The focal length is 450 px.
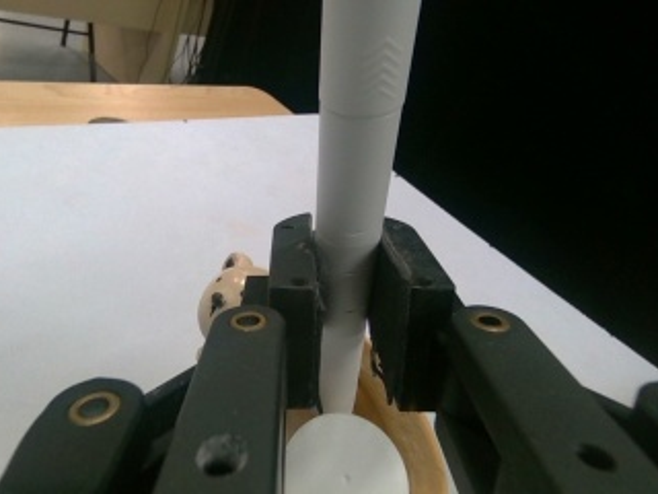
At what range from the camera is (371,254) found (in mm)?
97

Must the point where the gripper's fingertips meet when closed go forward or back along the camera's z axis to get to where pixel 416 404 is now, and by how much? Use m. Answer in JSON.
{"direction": "back", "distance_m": 0.026}

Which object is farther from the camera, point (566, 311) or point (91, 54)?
point (91, 54)

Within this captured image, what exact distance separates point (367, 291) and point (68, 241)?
194 millimetres

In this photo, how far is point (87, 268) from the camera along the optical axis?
0.220 m

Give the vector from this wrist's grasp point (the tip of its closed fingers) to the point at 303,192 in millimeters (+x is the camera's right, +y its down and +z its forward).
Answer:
(-23, -48, 263)

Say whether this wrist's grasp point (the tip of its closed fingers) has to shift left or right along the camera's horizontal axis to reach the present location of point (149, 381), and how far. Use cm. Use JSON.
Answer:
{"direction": "left", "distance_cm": 8.0}

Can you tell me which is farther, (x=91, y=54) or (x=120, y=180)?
(x=91, y=54)

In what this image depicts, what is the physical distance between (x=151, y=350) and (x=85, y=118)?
0.818ft

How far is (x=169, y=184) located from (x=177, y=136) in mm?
71

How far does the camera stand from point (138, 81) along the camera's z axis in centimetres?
162.8

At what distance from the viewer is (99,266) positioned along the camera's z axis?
22.5cm

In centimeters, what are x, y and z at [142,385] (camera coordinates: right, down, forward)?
(-8.0, 6.0, 18.7)

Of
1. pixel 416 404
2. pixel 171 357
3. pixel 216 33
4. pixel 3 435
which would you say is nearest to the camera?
pixel 416 404

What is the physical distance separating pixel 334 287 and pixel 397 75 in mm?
46

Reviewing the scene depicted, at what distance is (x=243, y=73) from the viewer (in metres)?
1.307

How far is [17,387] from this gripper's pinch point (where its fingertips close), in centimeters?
14.2

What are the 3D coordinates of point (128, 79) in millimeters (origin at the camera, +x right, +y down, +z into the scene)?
(-772, -646, 1657)

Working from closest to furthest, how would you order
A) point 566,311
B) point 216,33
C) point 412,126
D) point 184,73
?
point 566,311
point 412,126
point 216,33
point 184,73

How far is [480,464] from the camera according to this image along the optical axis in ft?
0.226

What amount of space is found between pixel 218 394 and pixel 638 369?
43.5cm

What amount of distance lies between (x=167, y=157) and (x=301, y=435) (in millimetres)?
284

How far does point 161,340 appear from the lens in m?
0.209

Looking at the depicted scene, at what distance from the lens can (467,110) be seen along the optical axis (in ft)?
3.218

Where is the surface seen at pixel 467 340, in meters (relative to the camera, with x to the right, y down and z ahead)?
(0.021, 0.015, 0.071)

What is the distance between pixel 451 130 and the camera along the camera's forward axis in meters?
1.008

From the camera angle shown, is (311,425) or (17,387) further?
(17,387)
